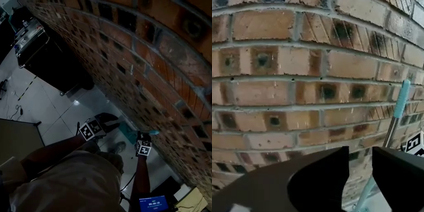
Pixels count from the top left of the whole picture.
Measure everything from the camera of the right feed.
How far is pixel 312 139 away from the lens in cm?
27.3

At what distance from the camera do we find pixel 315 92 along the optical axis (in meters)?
0.21

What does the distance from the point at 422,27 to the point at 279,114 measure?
434 millimetres

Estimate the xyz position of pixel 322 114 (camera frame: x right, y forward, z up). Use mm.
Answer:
(10, 239, -19)

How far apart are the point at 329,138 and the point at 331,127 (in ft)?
0.13

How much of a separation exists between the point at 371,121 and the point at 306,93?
0.661ft

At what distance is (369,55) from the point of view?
0.18 meters

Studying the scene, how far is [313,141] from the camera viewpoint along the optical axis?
10.87 inches

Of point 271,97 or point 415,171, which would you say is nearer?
point 415,171

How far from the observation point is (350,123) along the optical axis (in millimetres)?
264

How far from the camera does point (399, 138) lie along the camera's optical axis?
14.29 inches

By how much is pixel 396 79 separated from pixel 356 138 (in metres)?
0.21

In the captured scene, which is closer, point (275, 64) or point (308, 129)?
point (275, 64)

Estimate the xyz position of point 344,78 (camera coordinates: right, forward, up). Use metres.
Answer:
(0.053, 0.204, 0.057)

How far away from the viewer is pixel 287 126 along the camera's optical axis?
24.4 centimetres

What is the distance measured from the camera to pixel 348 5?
13.5 centimetres

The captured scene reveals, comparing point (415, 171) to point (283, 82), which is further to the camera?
point (283, 82)
